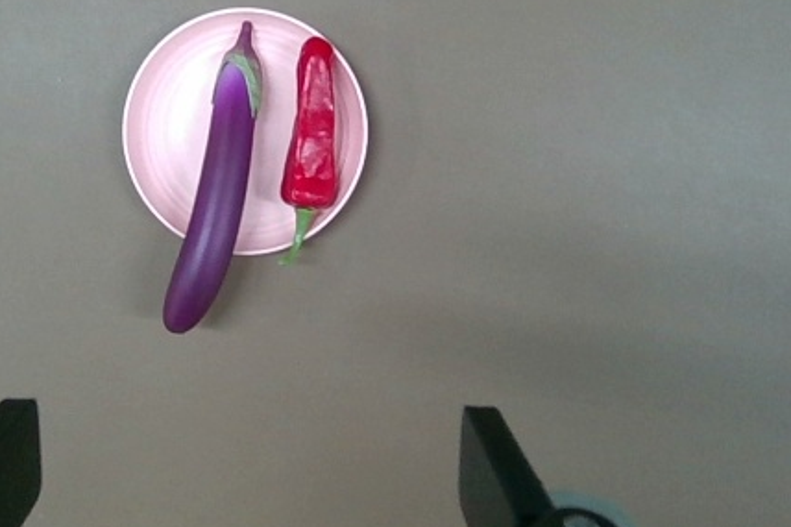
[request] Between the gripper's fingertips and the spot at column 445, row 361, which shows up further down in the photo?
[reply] the gripper's fingertips
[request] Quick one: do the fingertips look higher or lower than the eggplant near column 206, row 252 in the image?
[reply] lower
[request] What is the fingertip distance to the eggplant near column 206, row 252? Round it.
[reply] 38 cm
